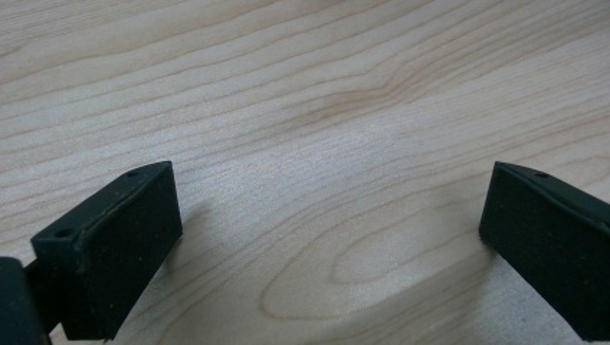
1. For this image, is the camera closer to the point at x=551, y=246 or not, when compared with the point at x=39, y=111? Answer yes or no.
yes
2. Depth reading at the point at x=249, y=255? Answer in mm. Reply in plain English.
Looks like 92 millimeters.
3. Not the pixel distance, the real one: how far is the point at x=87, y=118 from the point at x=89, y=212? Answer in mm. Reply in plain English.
Approximately 68 millimeters.
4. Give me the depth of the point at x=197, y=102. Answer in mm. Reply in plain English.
It's about 114 millimeters away.
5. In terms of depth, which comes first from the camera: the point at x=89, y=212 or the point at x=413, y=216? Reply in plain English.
The point at x=89, y=212, it seems.
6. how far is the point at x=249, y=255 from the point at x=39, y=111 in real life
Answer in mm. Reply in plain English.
Best guess: 95 millimeters.
